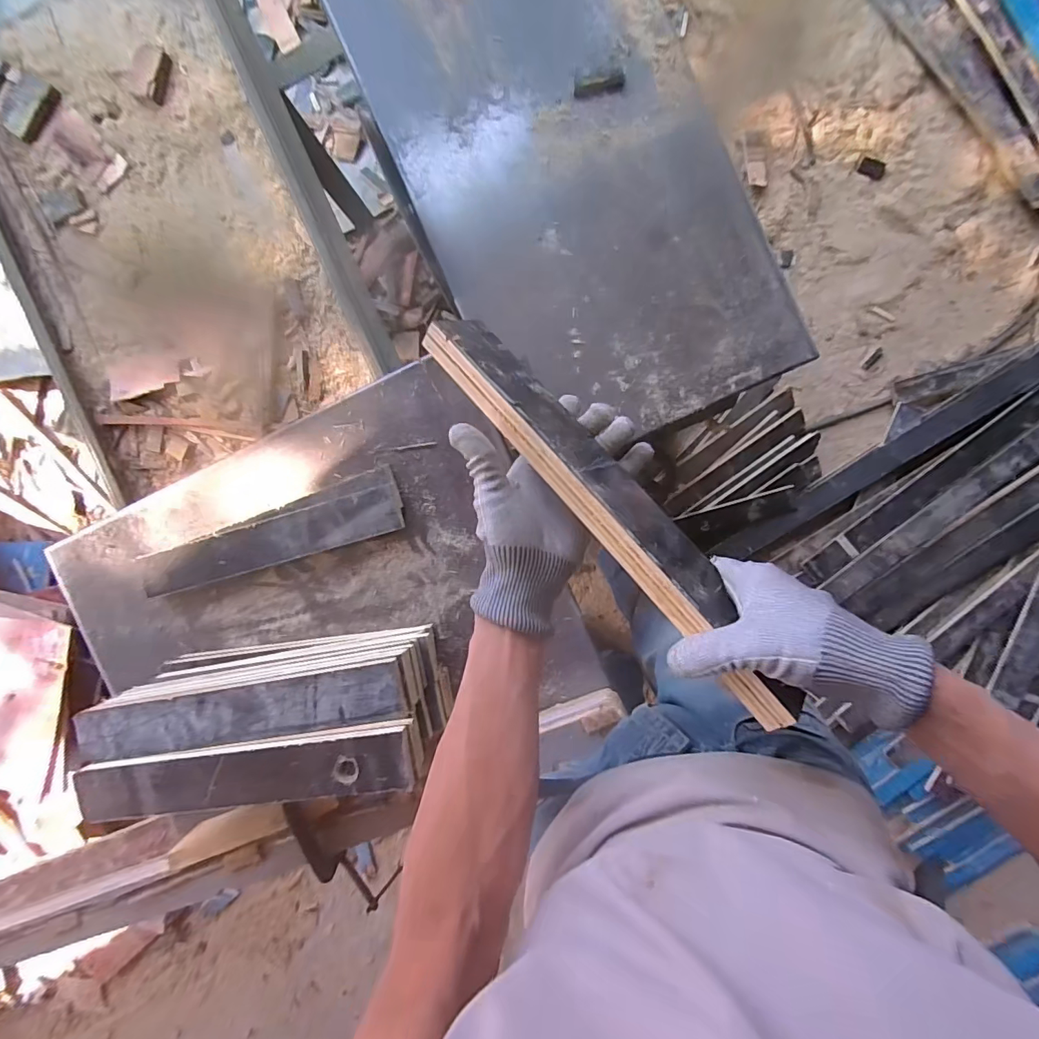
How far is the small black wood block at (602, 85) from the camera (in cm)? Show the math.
Endpoints: (573, 89), (626, 78)
True size ≈ 6.7 cm
Size in the image = √((626 - 573)² + (89 - 78)²) = 54 px
Focal length ≈ 470 px
Depth = focal length · true size / size in the image = 470 · 6.7 / 54 = 58.3 cm
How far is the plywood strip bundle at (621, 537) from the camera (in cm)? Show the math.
Endpoints: (443, 317), (795, 715)
True size ≈ 42.7 cm
Size in the image = √((795 - 443)² + (715 - 317)²) = 531 px
Depth = focal length · true size / size in the image = 470 · 42.7 / 531 = 37.8 cm
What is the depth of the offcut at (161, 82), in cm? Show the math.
Endpoints: (168, 54), (155, 105)
True size ≈ 8.2 cm
Size in the image = √((168 - 155)² + (105 - 54)²) = 53 px
Depth = focal length · true size / size in the image = 470 · 8.2 / 53 = 72.7 cm
